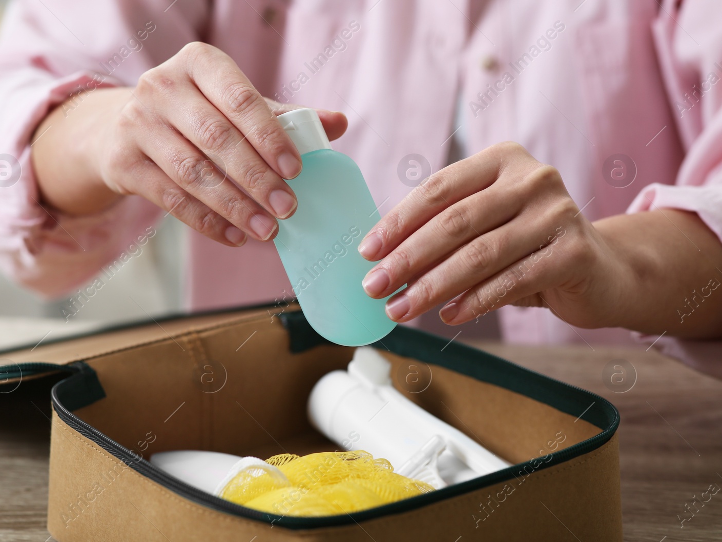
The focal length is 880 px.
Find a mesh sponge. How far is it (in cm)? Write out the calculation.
Location: (322, 485)
Opposite edges: (222, 489), (433, 488)
Apparent size = sqrt((433 - 222)^2 + (489 - 488)^2) = 211 px
Physical size: about 10.3 cm
Depth = focal length * physical size / apparent size = 880 * 10.3 / 211 = 43.0 cm
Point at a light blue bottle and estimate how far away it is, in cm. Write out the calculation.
Location: (330, 238)
Opposite edges: (307, 108), (348, 344)
Apparent size = sqrt((348 - 307)^2 + (344 - 108)^2) = 240 px
Physical size: about 12.9 cm
Depth = focal length * physical size / apparent size = 880 * 12.9 / 240 = 47.3 cm
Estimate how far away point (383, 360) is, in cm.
58.1
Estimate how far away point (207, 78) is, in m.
0.495
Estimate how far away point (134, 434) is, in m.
0.539
